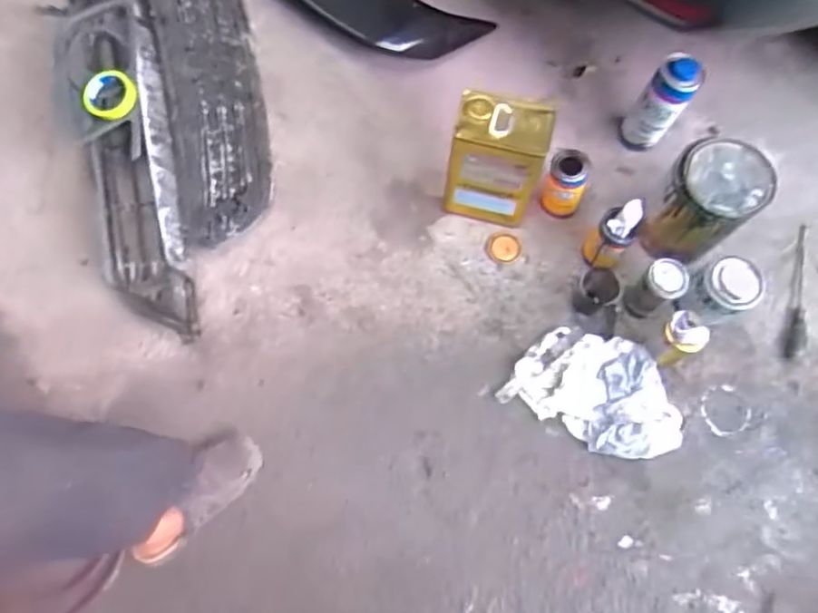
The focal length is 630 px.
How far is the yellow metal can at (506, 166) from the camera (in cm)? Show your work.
Edges: (510, 97), (484, 221)
Actual size ~ 23.7 cm
Size in the image = sqrt((510 - 484)**2 + (221 - 97)**2) = 127 px
Depth = focal length * actual size / size in the image = 630 * 23.7 / 127 = 117.6 cm
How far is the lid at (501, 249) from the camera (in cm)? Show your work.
Edges: (485, 247), (521, 247)
Actual size ~ 7.2 cm
Size in the image = 521 - 485 = 36 px
Depth = focal length * actual size / size in the image = 630 * 7.2 / 36 = 126.0 cm
